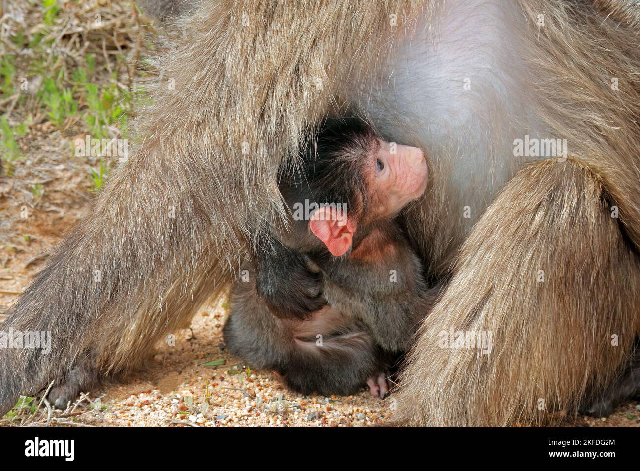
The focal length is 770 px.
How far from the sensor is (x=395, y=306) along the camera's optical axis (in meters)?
3.28

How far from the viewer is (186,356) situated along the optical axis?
3822mm

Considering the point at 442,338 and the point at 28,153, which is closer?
the point at 442,338

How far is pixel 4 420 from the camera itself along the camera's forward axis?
10.2 feet

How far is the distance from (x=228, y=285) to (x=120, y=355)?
65 centimetres

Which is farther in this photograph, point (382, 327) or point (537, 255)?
point (382, 327)

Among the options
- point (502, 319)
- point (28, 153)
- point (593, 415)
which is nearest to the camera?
point (502, 319)

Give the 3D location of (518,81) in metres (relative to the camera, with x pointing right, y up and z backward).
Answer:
(0.77, 0.60, -3.00)

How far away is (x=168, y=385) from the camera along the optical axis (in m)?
3.49

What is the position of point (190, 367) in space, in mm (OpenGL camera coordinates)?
(-623, -635, -3693)

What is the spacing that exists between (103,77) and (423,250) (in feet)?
10.6

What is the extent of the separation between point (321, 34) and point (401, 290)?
1.12 metres

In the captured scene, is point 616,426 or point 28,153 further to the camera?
point 28,153

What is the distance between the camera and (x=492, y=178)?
3.11 meters

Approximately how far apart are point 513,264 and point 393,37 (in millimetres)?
992

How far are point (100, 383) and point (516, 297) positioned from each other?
182 centimetres

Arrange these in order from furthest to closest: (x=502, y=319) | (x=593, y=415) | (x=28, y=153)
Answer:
(x=28, y=153) → (x=593, y=415) → (x=502, y=319)

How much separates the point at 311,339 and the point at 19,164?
2584 mm

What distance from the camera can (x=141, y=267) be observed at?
310 cm

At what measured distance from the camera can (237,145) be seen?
2918mm

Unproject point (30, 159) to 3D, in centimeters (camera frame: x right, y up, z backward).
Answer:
(-190, 50, -505)

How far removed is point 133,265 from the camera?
3.10 meters

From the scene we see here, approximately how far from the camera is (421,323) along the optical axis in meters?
3.31
